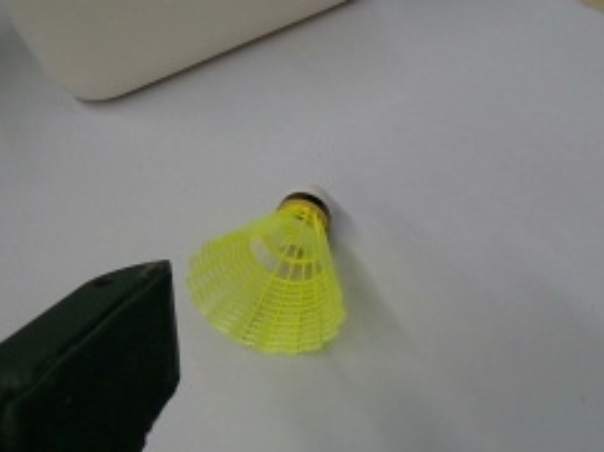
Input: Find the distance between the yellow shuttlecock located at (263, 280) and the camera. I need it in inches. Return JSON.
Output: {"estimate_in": 9.7}
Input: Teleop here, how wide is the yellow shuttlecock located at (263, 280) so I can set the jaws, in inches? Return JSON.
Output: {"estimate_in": 2.3}
